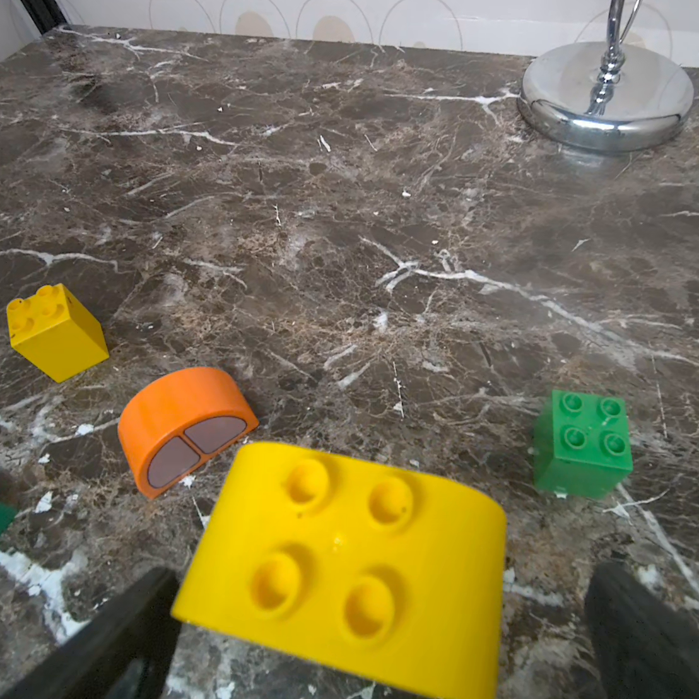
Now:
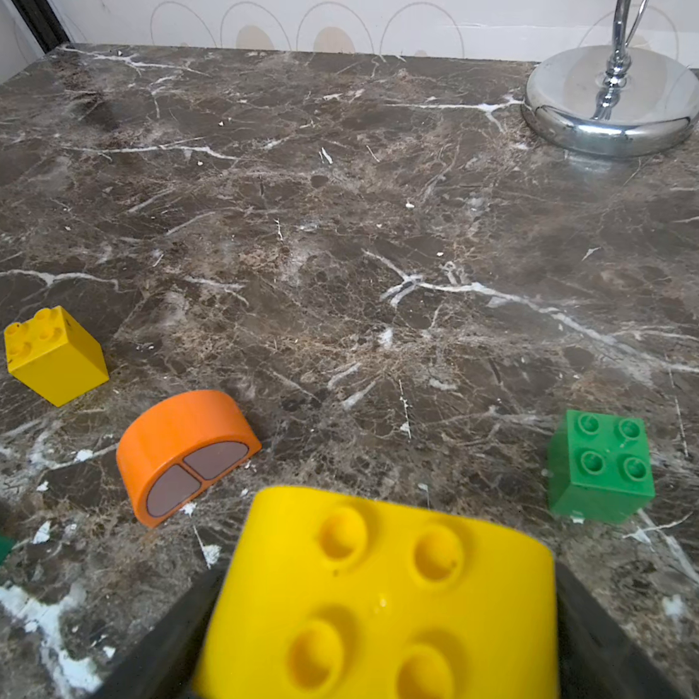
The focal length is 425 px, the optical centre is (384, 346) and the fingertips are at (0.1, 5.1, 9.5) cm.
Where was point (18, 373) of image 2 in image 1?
[21, 347]
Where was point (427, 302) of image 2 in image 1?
[421, 288]
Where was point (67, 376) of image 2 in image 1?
[68, 353]
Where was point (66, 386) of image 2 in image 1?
[67, 362]
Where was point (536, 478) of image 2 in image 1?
[522, 456]
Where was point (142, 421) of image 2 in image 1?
[141, 396]
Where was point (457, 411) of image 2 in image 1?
[449, 392]
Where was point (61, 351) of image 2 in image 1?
[63, 326]
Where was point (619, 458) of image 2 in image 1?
[601, 435]
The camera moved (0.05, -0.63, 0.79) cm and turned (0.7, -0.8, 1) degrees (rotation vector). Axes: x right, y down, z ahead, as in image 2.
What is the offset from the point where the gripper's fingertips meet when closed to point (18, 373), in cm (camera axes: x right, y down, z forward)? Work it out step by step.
Same point in image 1: (21, 347)
Lens distortion: small, but non-square pixels can throw off triangulation
Depth by eye ~ 22.9 cm
Right of the camera = (x - centre x) * depth / focal length = (18 - 384) * 22.9 / 425 = -19.7 cm
Down from the camera = (y - centre y) * depth / focal length = (373 - 346) * 22.9 / 425 = 1.5 cm
From the fingertips = (right, down, depth) - fingertips = (-19.7, 1.5, 22.9) - (0.1, 5.1, 9.5) = (-19.8, -3.6, 13.4) cm
Between the fingers? no
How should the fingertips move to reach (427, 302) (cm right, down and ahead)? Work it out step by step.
Same point in image 1: (421, 288)
Lens distortion: small
Without the rotation = (421, 288) rotated by (-0.7, 0.8, -1) degrees = (426, 293)
Disparity in y = 293 - 302 = -9 px, too small to triangulate
Depth by eye ~ 27.8 cm
Right of the camera ~ 2.8 cm
Down from the camera ~ -2.7 cm
From the fingertips = (right, down, depth) - fingertips = (2.8, -2.7, 27.8) - (0.1, 5.1, 9.5) = (2.7, -7.8, 18.3) cm
Between the fingers? no
